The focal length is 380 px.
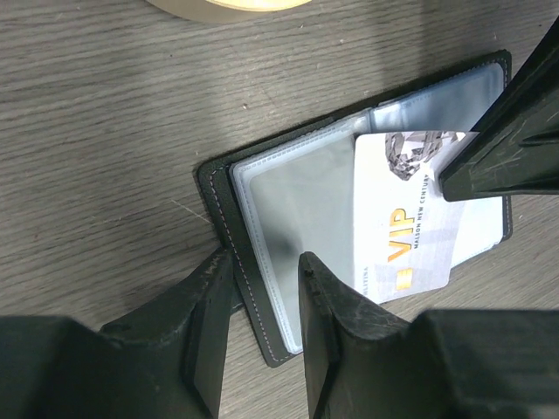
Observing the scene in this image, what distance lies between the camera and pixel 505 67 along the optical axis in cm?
18.4

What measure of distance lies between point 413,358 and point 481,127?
135 mm

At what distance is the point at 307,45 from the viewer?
13.9cm

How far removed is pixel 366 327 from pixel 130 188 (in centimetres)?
9.1

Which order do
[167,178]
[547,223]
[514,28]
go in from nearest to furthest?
[167,178], [514,28], [547,223]

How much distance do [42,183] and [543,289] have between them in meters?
0.318

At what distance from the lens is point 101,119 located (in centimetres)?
11.6

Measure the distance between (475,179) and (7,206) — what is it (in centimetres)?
16.8

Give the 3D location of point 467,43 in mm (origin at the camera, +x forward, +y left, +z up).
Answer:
(173, -85, 76)

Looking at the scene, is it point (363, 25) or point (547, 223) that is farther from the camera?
point (547, 223)

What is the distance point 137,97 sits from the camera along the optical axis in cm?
11.9

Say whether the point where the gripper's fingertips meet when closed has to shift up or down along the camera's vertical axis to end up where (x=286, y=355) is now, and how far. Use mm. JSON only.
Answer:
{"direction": "down", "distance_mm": 49}

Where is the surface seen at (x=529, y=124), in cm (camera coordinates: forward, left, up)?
(13.4, -8.8, 3.0)

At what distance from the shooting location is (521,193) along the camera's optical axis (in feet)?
0.496

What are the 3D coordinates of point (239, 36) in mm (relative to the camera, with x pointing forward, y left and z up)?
(127, 14, 59)

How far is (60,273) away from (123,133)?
0.171 ft

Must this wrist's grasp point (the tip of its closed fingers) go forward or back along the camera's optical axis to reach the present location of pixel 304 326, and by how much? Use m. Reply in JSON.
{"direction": "back", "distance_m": 0.035}

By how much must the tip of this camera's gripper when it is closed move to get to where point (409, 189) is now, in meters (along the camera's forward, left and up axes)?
(0.018, -0.063, 0.027)

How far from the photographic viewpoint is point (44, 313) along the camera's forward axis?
0.413 ft

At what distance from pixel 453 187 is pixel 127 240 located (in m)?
0.130

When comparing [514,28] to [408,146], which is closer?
[408,146]

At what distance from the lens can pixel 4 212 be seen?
11.2 centimetres

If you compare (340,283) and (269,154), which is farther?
(269,154)

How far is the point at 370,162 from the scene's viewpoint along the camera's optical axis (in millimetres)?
157

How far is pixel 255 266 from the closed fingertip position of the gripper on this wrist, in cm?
0.6

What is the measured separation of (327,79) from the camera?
0.482ft

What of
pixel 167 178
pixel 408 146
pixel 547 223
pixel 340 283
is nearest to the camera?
pixel 340 283
